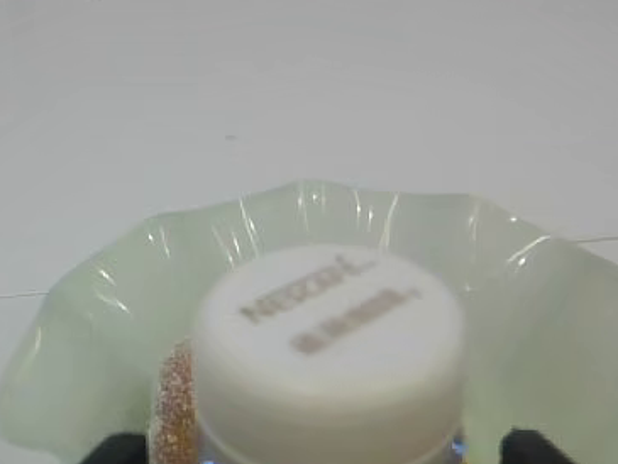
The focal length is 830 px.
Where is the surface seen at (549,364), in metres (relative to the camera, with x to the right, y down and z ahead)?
(0.088, 0.049, 0.304)

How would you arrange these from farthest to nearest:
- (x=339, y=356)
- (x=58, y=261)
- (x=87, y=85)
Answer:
(x=87, y=85) → (x=58, y=261) → (x=339, y=356)

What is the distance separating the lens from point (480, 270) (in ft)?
1.096

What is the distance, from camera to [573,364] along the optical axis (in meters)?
0.295

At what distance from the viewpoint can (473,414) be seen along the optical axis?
0.314 m

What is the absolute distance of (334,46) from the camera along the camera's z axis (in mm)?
705

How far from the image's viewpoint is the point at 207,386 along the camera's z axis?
0.090 meters

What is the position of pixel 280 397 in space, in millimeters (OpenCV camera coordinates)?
(-3, 17, 84)

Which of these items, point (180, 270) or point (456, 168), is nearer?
point (180, 270)

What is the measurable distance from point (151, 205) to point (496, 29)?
0.417m

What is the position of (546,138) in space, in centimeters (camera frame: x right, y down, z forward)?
(15.5, -6.1, 54.9)

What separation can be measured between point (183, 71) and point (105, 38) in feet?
0.370

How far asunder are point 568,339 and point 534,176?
0.700 feet

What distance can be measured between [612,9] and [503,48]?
170mm

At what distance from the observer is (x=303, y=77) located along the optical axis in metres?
0.645

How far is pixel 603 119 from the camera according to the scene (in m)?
0.574

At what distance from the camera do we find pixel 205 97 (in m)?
0.606

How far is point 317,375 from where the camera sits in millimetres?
84

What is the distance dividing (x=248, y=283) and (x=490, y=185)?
41.2 centimetres

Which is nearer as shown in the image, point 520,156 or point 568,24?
point 520,156

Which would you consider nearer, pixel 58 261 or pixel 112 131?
pixel 58 261

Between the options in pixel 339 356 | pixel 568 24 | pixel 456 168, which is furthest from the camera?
pixel 568 24
